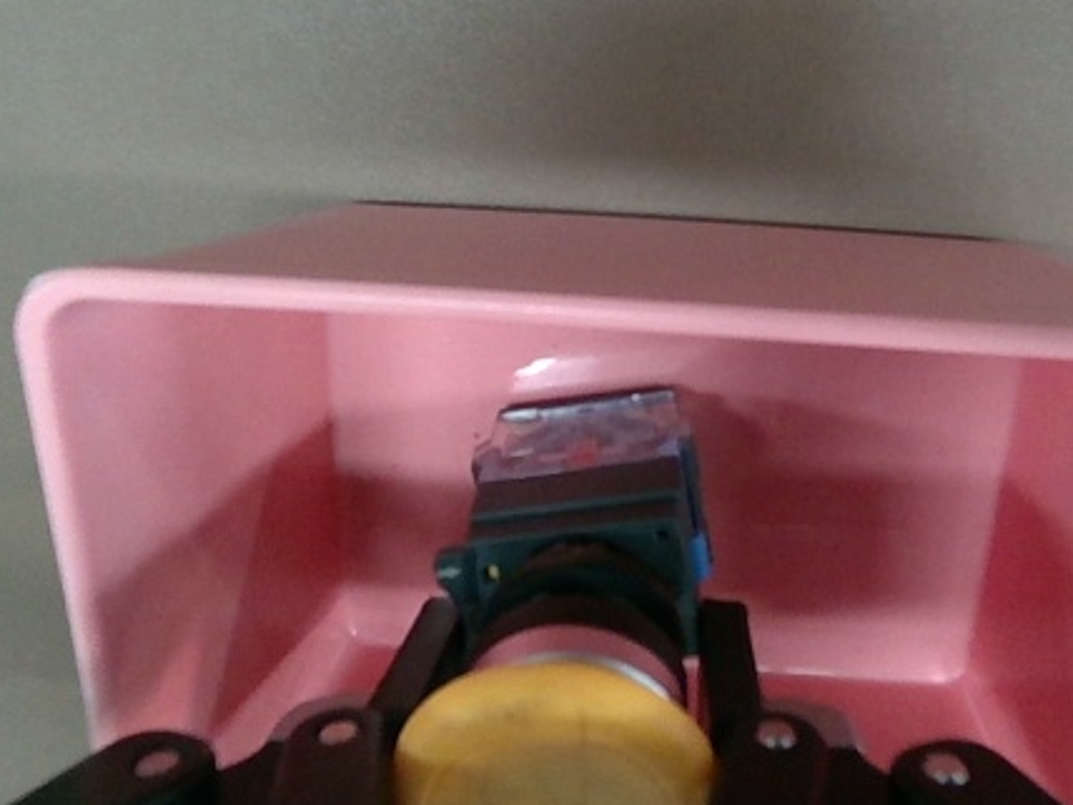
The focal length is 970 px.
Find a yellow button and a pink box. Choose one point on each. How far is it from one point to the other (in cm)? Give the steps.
Yellow button: pixel (550, 778), depth ~ 10.8 cm
Pink box: pixel (1011, 490), depth ~ 18.3 cm
Gap in the image plane ~ 8.1 cm
Depth gap = 18.3 - 10.8 = 7.5 cm
Total distance = sqrt(gap in the image plane**2 + depth gap**2) = sqrt(8.1**2 + 7.5**2) = 11.0 cm
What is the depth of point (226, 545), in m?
0.147
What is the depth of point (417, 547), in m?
0.194
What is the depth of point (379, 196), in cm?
17.6
